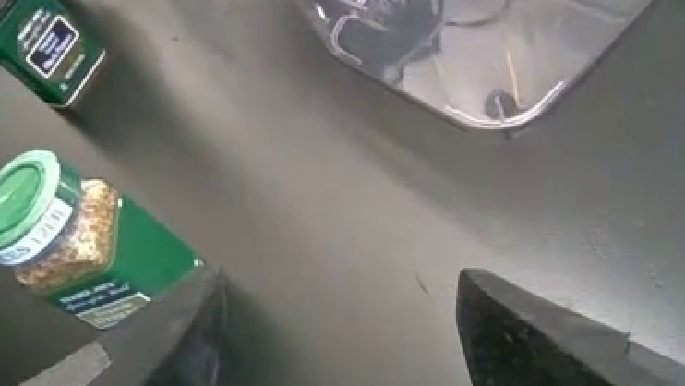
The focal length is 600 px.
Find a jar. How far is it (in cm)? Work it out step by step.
Location: (98, 259)
Edges: (35, 295), (117, 193)
Apparent size = sqrt((117 - 35)^2 + (295 - 193)^2) = 131 px
True size: about 5.4 cm
Distance = focal length * true size / apparent size = 600 * 5.4 / 131 = 24.7 cm
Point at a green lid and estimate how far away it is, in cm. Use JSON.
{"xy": [15, 196], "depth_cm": 23.4}
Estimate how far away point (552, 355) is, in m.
0.073
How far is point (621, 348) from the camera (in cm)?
7.1
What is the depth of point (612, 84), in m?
0.273
